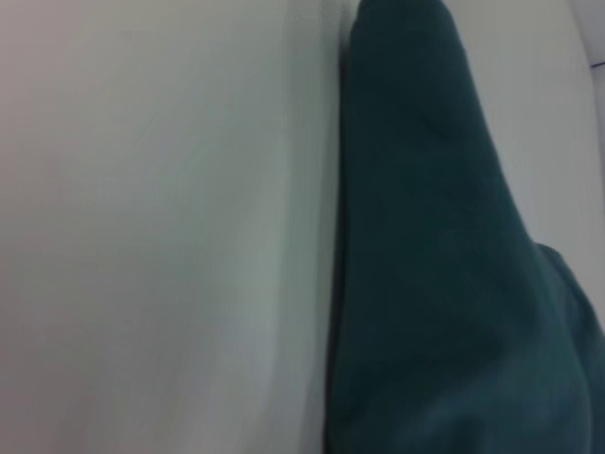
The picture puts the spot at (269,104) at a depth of 22.7 cm.
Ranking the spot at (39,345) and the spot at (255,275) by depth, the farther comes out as the spot at (255,275).
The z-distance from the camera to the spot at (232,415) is 18.2 cm.
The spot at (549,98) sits 73.1 cm from the camera.
